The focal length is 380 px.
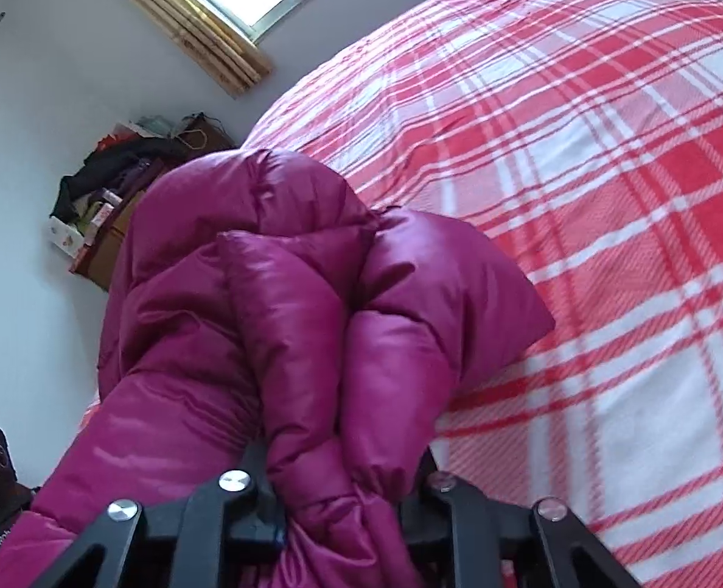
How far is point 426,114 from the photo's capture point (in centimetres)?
32.5

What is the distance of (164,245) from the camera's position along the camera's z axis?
11.5 cm

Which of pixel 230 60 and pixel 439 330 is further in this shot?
pixel 230 60

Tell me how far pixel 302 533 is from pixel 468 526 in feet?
0.12

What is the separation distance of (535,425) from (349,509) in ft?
0.25

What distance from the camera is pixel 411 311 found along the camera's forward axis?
0.10 meters

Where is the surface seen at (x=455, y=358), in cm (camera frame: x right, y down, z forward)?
(2.7, 1.8, 10.2)

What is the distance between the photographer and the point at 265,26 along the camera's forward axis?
1.70 metres

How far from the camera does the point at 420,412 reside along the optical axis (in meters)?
0.09

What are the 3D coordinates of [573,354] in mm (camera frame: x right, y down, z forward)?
(79, 21, 121)

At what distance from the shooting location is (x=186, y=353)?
0.10 m

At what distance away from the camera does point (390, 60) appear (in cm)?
56.3

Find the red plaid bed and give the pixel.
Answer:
[647,156]

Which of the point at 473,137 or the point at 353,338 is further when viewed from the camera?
the point at 473,137

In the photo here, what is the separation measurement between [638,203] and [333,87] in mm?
725

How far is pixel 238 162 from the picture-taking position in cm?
12.3

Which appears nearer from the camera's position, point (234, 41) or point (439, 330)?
point (439, 330)

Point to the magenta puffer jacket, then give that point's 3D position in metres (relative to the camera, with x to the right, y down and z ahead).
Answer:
[294, 290], at (-0.018, -0.001, 0.100)
